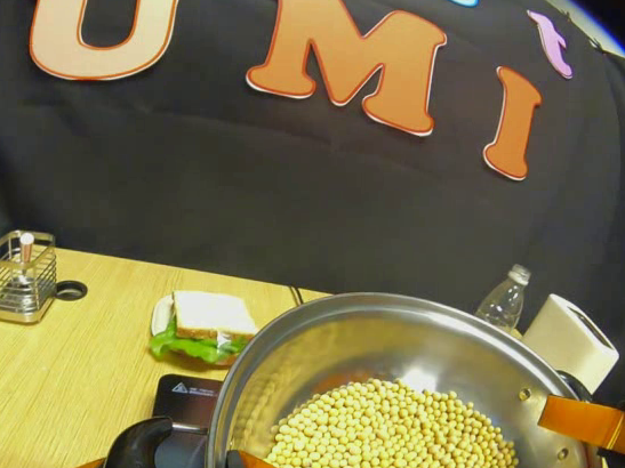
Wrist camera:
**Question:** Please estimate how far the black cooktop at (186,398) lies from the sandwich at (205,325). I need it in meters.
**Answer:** Straight line: 0.135 meters.

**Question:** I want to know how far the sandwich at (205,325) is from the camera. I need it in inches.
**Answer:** Depth: 15.8 inches.

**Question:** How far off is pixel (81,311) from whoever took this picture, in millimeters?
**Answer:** The camera is 402 millimeters from pixel (81,311).

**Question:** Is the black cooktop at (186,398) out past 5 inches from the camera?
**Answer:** Yes.

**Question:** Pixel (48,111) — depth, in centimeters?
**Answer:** About 52.3 centimeters from the camera.

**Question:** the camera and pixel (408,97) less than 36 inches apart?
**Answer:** Yes.

